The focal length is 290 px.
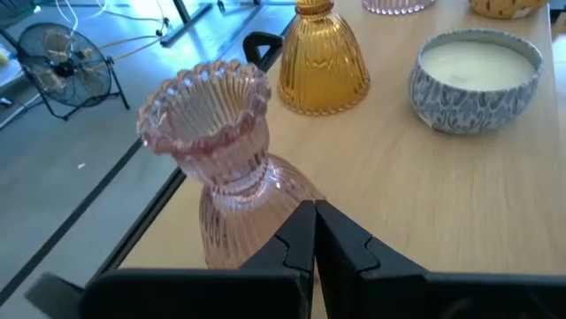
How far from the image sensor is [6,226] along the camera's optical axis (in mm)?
1556

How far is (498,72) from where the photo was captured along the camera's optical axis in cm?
15.2

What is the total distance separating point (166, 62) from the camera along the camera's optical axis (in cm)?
235.2

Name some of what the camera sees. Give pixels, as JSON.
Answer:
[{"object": "pink glass candle stick holder", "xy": [226, 168]}]

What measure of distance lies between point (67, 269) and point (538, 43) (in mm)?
1728

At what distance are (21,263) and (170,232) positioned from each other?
5.874 ft

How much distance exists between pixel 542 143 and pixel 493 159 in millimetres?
28

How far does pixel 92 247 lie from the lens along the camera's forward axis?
53.56 inches

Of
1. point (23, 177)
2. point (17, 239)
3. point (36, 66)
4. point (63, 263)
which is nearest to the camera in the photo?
point (63, 263)

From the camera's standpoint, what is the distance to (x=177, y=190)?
179 millimetres

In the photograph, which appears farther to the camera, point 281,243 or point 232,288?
point 281,243

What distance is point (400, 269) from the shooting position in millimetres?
58

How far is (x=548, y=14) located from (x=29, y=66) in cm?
278.0

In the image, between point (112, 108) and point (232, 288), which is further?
point (112, 108)

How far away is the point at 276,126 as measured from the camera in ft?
0.653

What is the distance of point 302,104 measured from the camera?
20.2cm

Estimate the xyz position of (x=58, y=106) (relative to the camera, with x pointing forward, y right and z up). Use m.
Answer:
(2.198, -1.761, 0.432)

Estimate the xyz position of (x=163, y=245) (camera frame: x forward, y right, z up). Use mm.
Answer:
(155, -67, -45)
